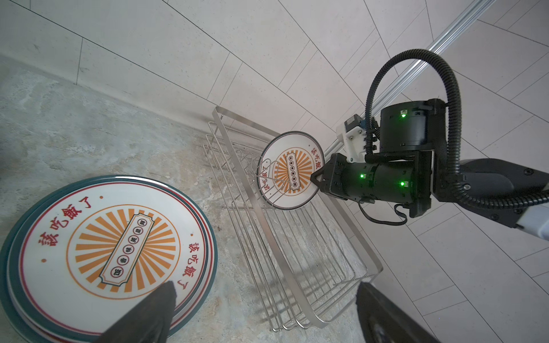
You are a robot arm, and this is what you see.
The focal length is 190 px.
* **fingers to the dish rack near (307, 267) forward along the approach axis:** 25.3 centimetres
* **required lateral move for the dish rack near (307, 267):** right
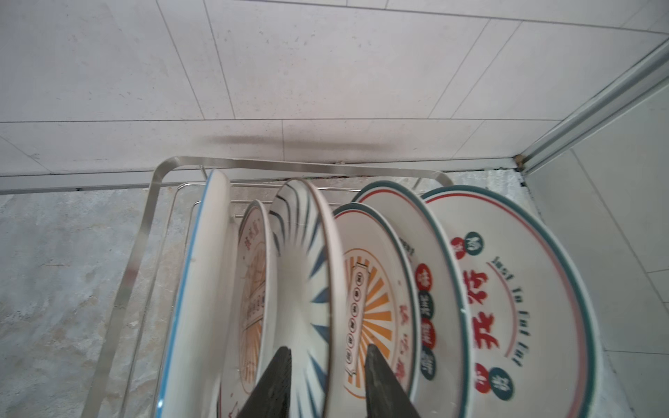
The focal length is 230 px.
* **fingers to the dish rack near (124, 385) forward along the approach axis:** 9.2 centimetres
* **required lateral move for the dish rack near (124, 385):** left
